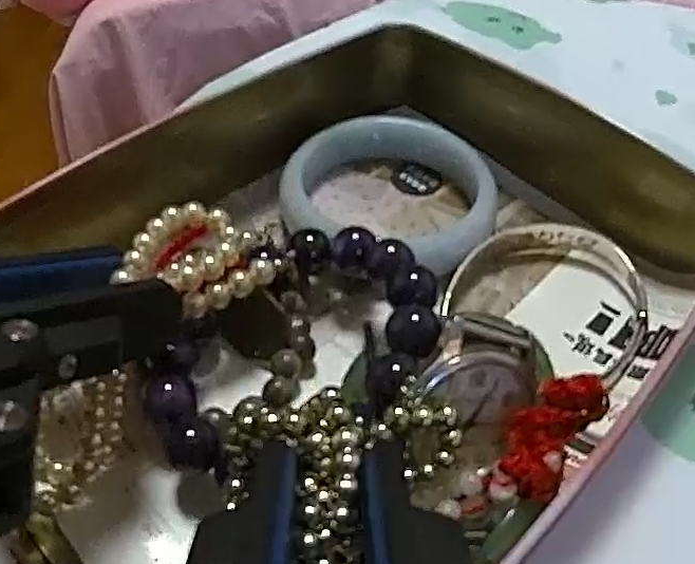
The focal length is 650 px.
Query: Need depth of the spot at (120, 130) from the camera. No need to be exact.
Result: 32 in
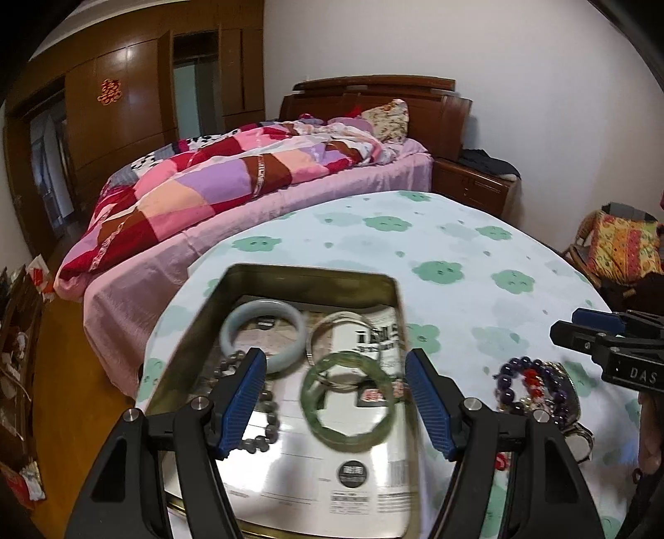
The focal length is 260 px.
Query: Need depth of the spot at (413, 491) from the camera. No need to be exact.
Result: 4 in
